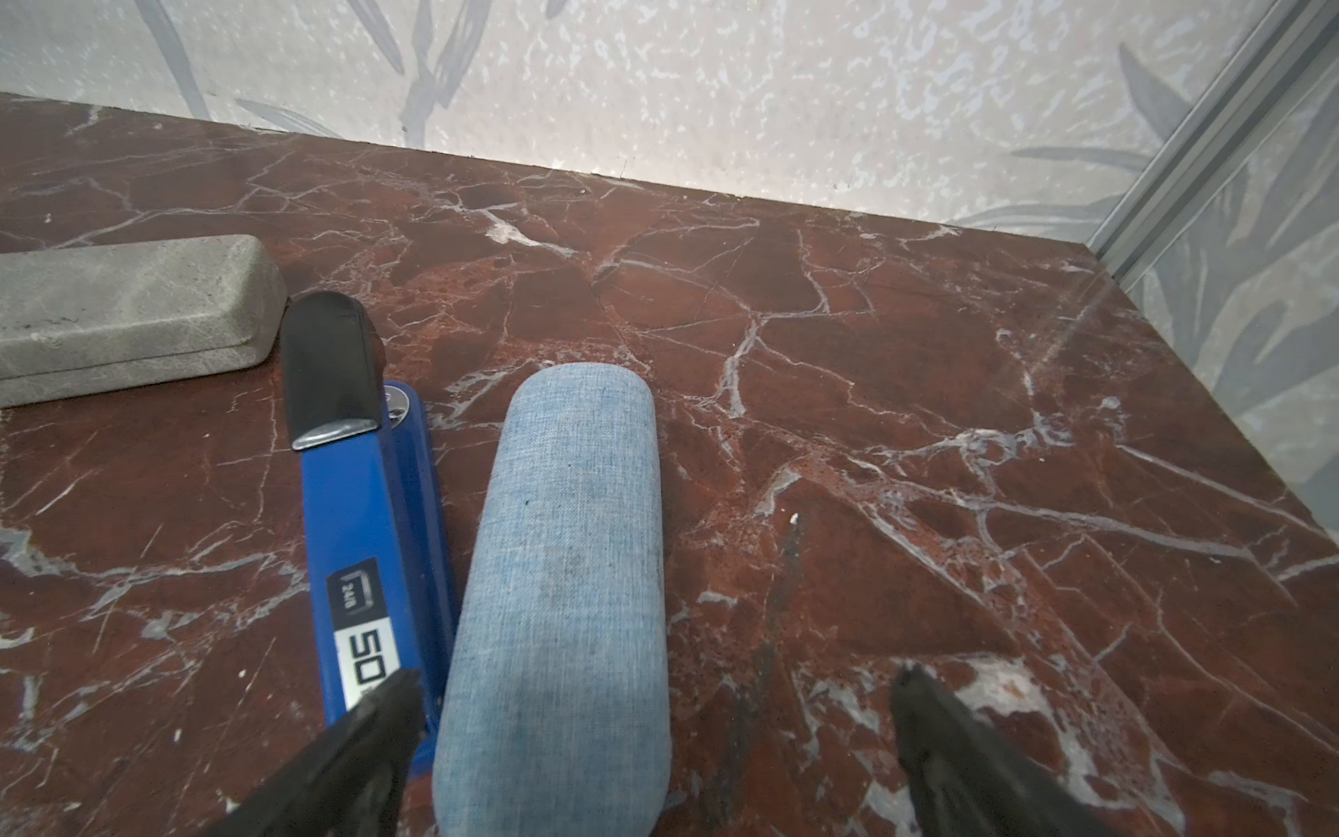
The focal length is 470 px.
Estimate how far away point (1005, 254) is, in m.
0.355
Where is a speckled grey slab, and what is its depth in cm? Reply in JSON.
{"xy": [118, 315], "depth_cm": 19.9}
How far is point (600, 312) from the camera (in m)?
0.278
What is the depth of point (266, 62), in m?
0.402
